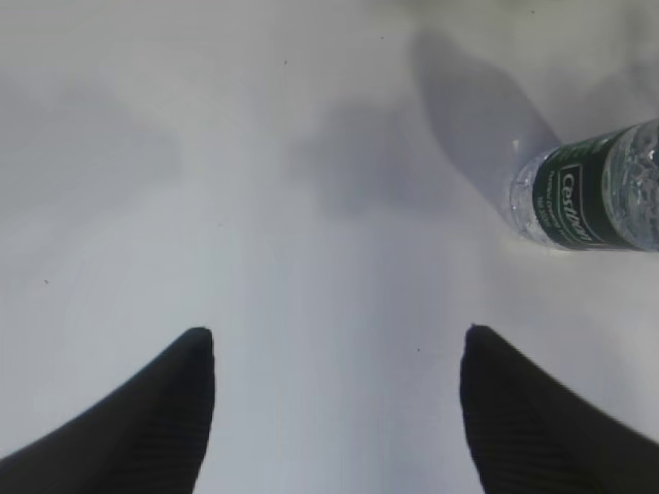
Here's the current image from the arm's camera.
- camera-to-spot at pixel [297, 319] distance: 28 centimeters
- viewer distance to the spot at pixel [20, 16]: 26 centimeters
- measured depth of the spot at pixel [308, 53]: 28 centimeters
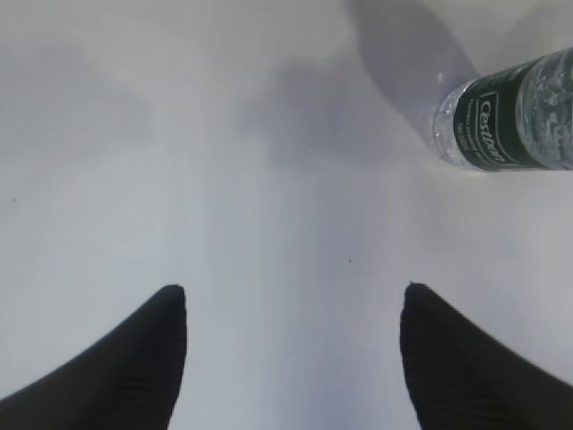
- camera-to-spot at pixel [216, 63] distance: 26 centimeters
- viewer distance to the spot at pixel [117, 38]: 25 centimeters
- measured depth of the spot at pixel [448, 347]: 9 centimeters
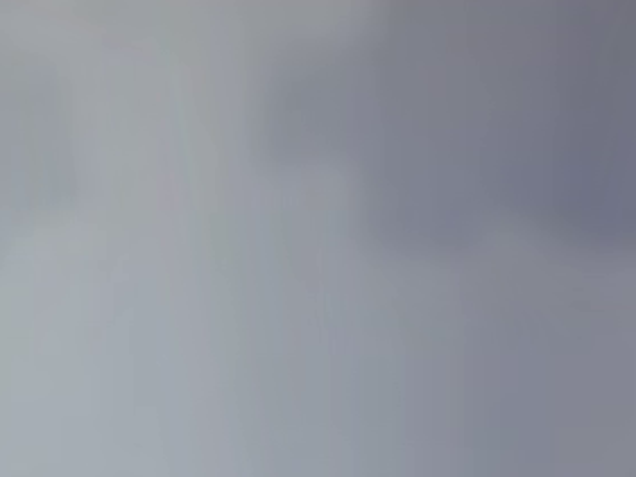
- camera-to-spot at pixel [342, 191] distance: 25 centimeters
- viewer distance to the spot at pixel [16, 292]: 24 centimeters
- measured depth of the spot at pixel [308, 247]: 25 centimeters
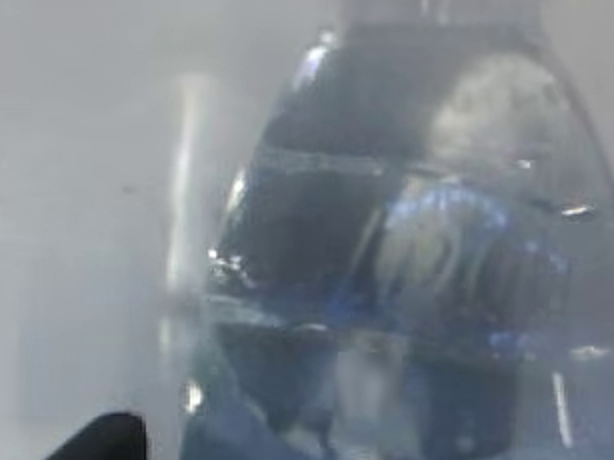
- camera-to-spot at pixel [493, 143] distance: 15 centimeters
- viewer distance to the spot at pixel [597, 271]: 15 centimeters
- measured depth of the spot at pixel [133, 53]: 14 centimeters
